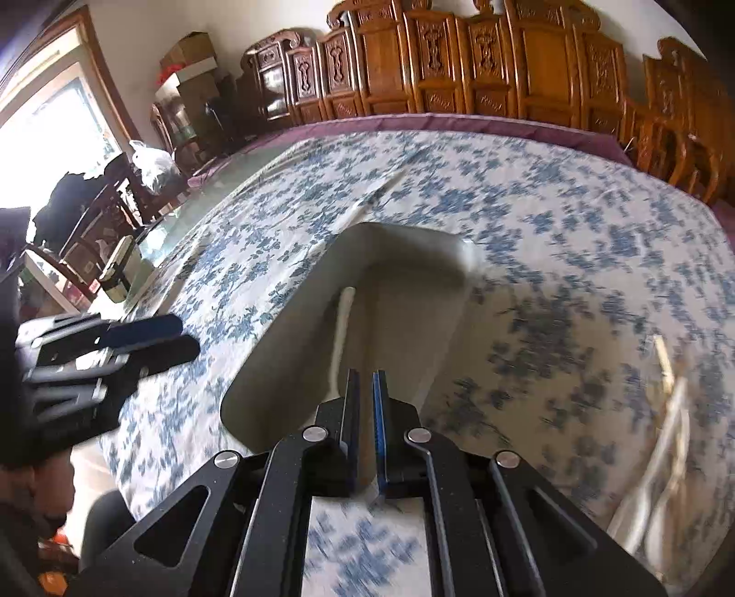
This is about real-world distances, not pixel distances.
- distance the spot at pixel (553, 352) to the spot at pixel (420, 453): 174 mm
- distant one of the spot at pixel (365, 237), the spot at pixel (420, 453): the spot at pixel (365, 237)
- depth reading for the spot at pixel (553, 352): 186 mm
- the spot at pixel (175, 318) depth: 156 mm
